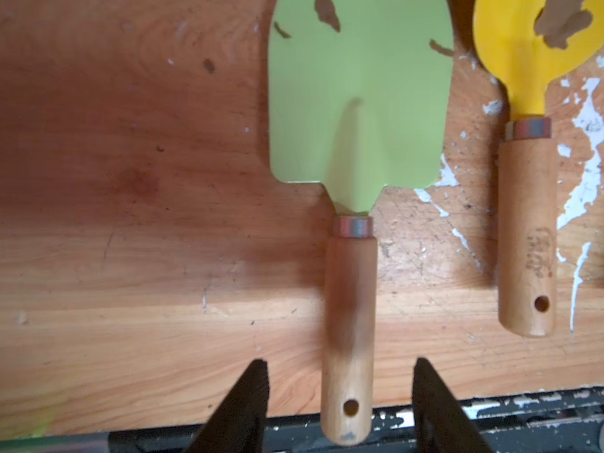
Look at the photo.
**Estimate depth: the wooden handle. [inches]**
5.0 inches

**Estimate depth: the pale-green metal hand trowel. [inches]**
5.0 inches

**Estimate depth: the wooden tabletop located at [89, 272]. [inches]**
5.0 inches

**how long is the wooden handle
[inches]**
3.1 inches

